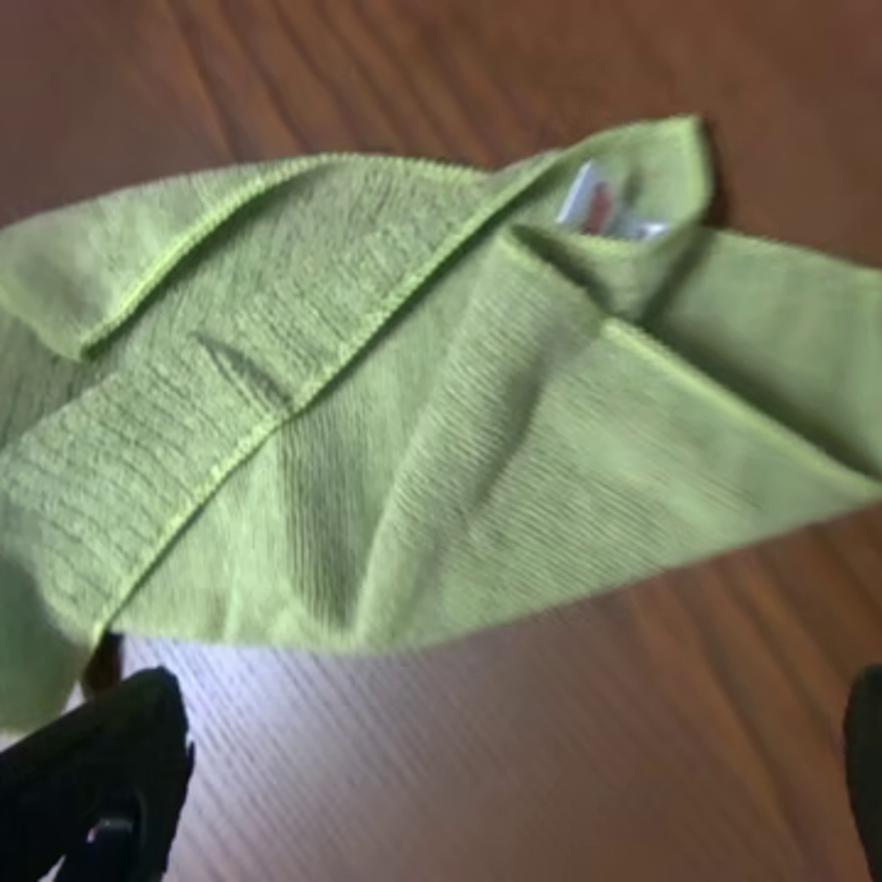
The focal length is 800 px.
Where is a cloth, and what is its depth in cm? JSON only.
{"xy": [356, 412], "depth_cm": 24.2}
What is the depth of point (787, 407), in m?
0.220
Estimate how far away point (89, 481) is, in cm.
25.3
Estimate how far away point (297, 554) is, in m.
0.245
